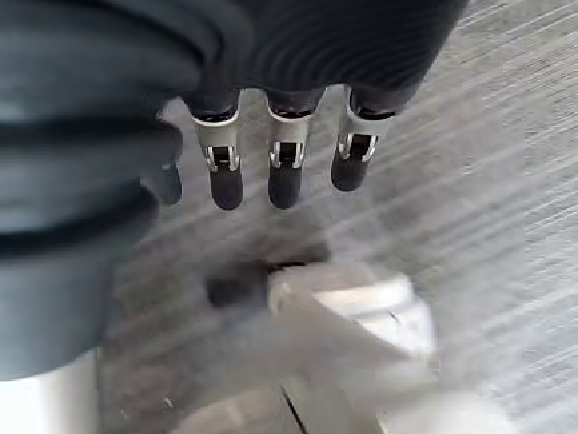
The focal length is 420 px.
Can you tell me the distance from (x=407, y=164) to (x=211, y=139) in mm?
478

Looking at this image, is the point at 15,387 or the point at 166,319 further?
the point at 166,319

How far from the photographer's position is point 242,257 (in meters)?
0.61

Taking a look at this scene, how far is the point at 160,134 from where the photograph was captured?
67 mm

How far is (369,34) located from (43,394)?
88 mm

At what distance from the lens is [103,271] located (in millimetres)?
64

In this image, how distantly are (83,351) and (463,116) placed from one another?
2.143ft

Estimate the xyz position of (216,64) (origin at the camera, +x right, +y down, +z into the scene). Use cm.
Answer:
(-1.3, -2.7, 7.9)

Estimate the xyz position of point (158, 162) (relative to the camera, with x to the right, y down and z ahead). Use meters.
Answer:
(-0.021, -0.009, 0.068)

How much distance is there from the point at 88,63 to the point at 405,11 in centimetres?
5.8

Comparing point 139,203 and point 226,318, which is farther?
point 226,318

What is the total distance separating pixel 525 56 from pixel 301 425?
654 mm

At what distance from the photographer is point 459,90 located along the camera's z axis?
25.14 inches

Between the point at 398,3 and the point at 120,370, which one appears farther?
the point at 120,370

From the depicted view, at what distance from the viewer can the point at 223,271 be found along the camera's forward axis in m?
0.60

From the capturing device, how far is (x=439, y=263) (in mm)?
627

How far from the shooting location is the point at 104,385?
59.4 cm

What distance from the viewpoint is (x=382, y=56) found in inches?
3.68

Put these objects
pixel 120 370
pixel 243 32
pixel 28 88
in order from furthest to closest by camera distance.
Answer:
pixel 120 370, pixel 243 32, pixel 28 88

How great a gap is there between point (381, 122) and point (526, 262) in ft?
1.75

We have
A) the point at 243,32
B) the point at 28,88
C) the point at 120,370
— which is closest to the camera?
the point at 28,88

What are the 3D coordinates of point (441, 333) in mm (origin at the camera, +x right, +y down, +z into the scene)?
(220, 170, 623)

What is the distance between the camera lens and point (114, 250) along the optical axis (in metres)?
0.06
